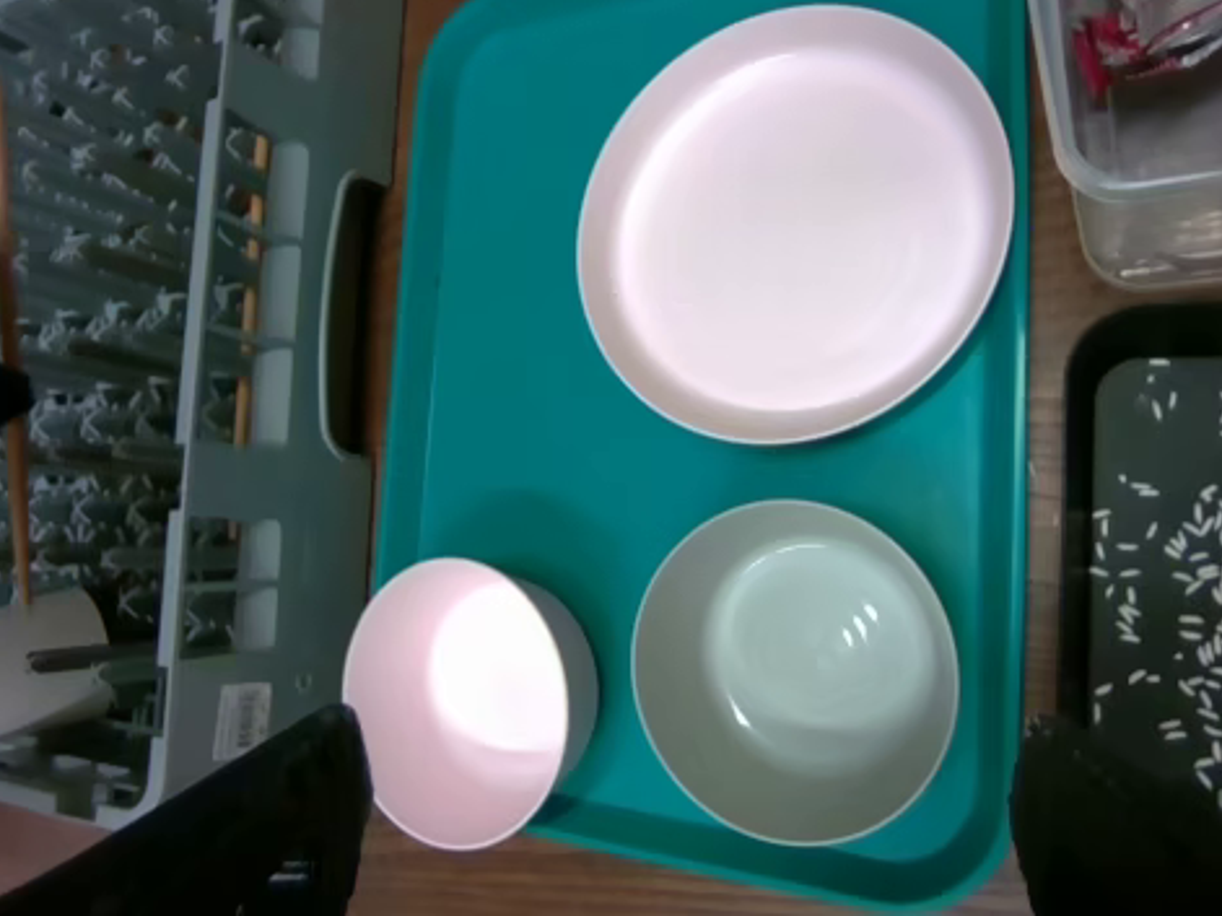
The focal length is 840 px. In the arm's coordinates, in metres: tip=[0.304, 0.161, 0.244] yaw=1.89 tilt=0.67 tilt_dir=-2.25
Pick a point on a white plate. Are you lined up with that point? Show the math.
White plate: pixel (800, 203)
Going straight down, the gripper lands at: (935, 613)
Error right in the image ≈ -0.055 m
Error up in the image ≈ 0.170 m
Image right, in the arm's axes = (cos(yaw), sin(yaw)) = (cos(1.89), sin(1.89)) = (-0.314, 0.949)
Image up, in the arm's axes = (-sin(yaw), cos(yaw)) = (-0.949, -0.314)
Move = error right * image right + error up * image up = -0.055 * (-0.314, 0.949) + 0.170 * (-0.949, -0.314) = (-0.144, -0.106) m
Goal = tip + move = (0.304, 0.161) + (-0.144, -0.106) = (0.160, 0.055) m
Length of the move = sqrt((-0.144)^2 + (-0.106)^2) = 0.179 m
Lined up (within 0.02 m)? 0.179 >= 0.02, so no
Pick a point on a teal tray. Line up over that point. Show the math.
Teal tray: pixel (546, 483)
Going straight down, the gripper lands at: (935, 613)
Error right in the image ≈ -0.182 m
Error up in the image ≈ 0.052 m
Image right, in the arm's axes = (cos(yaw), sin(yaw)) = (cos(1.89), sin(1.89)) = (-0.314, 0.949)
Image up, in the arm's axes = (-sin(yaw), cos(yaw)) = (-0.949, -0.314)
Move = error right * image right + error up * image up = -0.182 * (-0.314, 0.949) + 0.052 * (-0.949, -0.314) = (0.008, -0.189) m
Goal = tip + move = (0.304, 0.161) + (0.008, -0.189) = (0.312, -0.028) m
Length of the move = sqrt(0.008^2 + (-0.189)^2) = 0.189 m
Lined up to begin with (within 0.02 m)? 0.189 >= 0.02, so no
